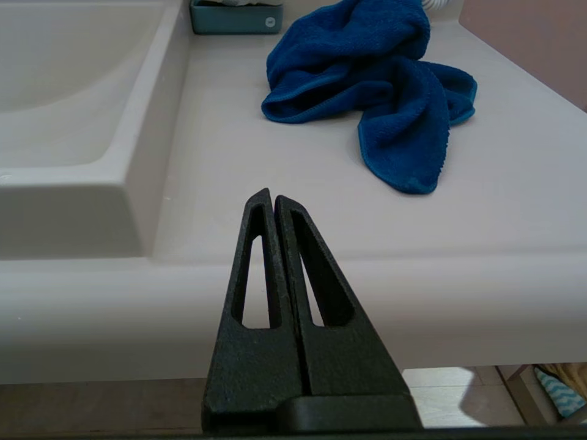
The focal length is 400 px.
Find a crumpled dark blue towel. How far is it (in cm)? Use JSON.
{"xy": [375, 80], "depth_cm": 33.8}
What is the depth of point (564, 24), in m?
0.606
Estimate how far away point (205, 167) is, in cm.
30.2
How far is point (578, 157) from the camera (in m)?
0.305
